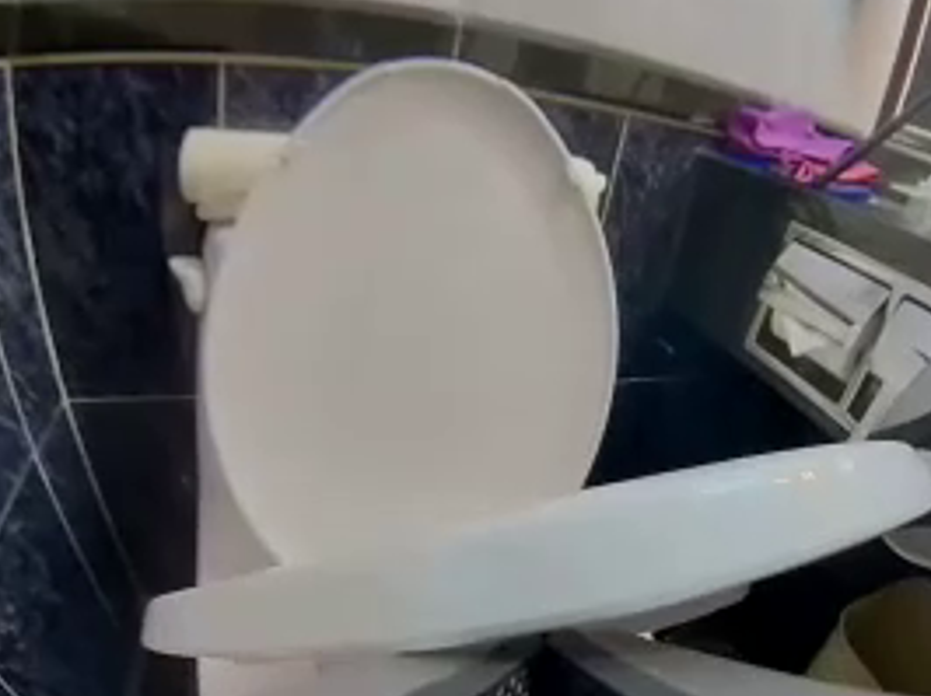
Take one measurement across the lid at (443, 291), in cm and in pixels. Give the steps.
True span ≈ 33.4 cm
Endpoints: (205, 352), (602, 252)
Span in pixels = √((602 − 205)² + (352 − 252)²) = 409 px
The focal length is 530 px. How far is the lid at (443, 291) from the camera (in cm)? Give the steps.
Depth = focal length × true span ÷ span in pixels = 530 × 33.4 ÷ 409 = 43.3 cm
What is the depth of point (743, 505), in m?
0.093
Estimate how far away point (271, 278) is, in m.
0.365
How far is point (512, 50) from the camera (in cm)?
53.6
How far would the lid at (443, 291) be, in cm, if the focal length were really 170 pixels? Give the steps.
Depth = focal length × true span ÷ span in pixels = 170 × 33.4 ÷ 409 = 13.9 cm
